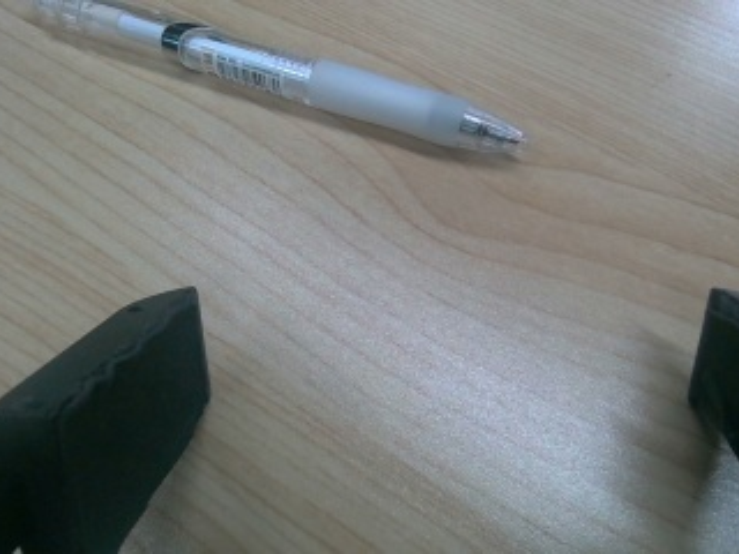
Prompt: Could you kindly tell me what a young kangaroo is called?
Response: A joey

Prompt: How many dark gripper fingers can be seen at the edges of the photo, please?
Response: There are two dark gripper fingers in view.

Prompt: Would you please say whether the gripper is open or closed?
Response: The gripper is open.

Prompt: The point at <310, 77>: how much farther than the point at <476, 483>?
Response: Roughly 1.4 inches.

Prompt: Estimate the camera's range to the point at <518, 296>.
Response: Roughly 4.1 inches.

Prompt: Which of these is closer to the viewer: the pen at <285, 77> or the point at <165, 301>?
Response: The point at <165, 301>.

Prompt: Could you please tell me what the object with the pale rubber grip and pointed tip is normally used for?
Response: Writing or drawing

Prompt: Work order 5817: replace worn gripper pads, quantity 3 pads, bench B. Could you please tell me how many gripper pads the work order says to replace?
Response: The work order says to replace 3 pads.

